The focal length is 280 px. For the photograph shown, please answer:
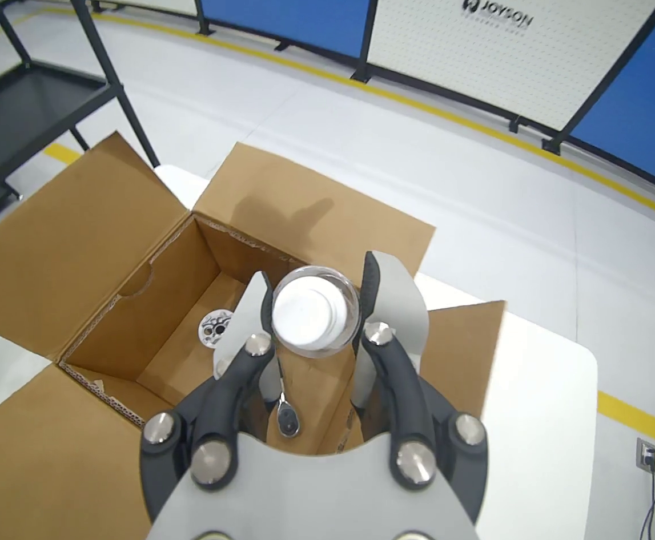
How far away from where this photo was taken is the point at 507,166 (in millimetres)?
1746

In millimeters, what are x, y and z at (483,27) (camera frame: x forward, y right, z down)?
(1514, 956, -1483)

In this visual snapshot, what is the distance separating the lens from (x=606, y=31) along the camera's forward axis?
1.253 metres

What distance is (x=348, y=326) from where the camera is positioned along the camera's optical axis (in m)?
0.104

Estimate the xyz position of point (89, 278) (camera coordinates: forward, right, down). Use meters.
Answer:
(0.292, -0.260, 0.011)

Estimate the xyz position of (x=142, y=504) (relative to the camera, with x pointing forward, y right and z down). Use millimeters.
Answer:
(215, -148, 188)

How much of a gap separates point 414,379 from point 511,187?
200.3 centimetres

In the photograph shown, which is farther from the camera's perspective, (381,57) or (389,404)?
(381,57)

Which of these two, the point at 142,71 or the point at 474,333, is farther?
the point at 142,71

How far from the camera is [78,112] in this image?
54.0 cm

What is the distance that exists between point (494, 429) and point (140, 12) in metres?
3.979

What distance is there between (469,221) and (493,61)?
1.131 meters

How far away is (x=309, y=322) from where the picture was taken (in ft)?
0.319

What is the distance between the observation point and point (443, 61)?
1.760 meters

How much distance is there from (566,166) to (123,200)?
2.496m

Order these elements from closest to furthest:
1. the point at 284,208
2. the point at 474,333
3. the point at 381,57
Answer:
the point at 474,333, the point at 284,208, the point at 381,57

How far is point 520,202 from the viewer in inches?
62.79

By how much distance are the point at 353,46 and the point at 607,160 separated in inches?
81.02

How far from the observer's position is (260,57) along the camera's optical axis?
2.103 m

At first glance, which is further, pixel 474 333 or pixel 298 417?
pixel 298 417

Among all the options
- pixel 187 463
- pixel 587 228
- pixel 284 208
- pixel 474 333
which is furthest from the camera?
pixel 587 228

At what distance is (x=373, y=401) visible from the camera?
0.282 ft

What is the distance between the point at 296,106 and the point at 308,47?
0.706m
